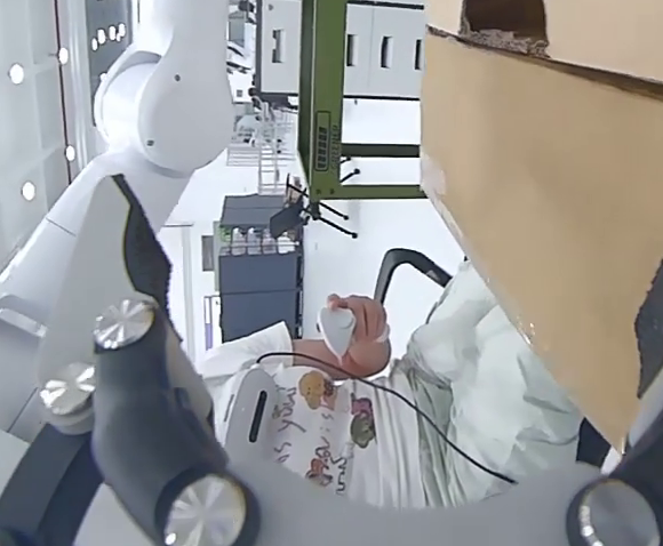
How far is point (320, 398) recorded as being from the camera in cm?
88.3

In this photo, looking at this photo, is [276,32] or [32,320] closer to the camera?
[32,320]

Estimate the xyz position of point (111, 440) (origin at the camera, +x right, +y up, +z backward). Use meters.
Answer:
(-0.027, -0.020, -0.078)

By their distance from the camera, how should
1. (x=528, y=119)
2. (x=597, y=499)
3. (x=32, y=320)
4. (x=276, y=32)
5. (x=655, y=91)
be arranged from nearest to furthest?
1. (x=597, y=499)
2. (x=655, y=91)
3. (x=528, y=119)
4. (x=32, y=320)
5. (x=276, y=32)

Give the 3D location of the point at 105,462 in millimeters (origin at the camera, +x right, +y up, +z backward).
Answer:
(-27, -22, -77)

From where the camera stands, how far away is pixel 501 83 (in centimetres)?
24.1

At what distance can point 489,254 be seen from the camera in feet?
0.889

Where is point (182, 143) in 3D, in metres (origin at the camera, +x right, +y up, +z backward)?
(-0.137, 0.117, -0.506)

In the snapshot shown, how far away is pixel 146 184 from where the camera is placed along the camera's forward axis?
1.702 ft

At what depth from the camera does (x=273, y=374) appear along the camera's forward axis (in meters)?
0.894

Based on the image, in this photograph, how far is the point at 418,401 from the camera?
87.3cm

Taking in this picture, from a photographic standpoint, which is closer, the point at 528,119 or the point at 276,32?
the point at 528,119

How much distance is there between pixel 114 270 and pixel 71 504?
35 millimetres

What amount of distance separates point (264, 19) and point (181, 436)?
1926 mm

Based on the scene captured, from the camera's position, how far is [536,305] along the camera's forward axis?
22.6 centimetres

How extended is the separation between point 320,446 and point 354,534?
2.655 ft

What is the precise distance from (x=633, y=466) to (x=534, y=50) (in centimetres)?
20.1

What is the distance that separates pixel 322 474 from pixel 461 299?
0.989 ft

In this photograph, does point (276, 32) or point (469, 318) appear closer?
point (469, 318)

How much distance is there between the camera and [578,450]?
0.697m

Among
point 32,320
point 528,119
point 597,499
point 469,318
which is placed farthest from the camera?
point 469,318

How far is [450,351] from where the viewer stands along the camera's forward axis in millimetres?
822
